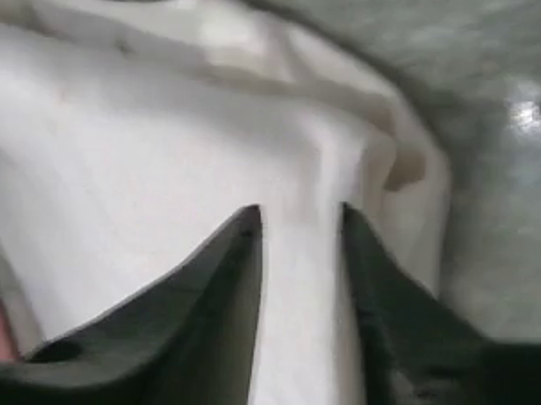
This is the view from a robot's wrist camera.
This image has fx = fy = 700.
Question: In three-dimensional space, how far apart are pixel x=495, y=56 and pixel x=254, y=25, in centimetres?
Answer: Around 7.7cm, point to point.

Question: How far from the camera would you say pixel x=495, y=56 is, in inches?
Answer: Pixel x=495, y=56 sits about 6.0in away.

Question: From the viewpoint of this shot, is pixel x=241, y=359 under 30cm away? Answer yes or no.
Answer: Yes

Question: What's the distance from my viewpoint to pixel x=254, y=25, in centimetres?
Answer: I'd estimate 20.2cm.

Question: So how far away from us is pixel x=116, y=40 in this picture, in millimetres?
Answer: 267mm from the camera.

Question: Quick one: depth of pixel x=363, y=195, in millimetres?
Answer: Somewhere near 165mm.

